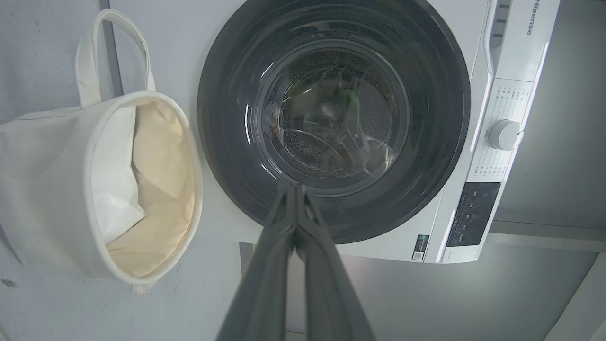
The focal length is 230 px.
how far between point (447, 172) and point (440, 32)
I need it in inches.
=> approx. 9 in
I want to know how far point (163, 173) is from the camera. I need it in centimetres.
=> approx. 50 cm
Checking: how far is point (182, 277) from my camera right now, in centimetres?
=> approx. 84 cm
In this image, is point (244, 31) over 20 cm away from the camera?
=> yes
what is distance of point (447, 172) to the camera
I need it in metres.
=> approx. 0.43 m
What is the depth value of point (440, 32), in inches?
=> approx. 14 in
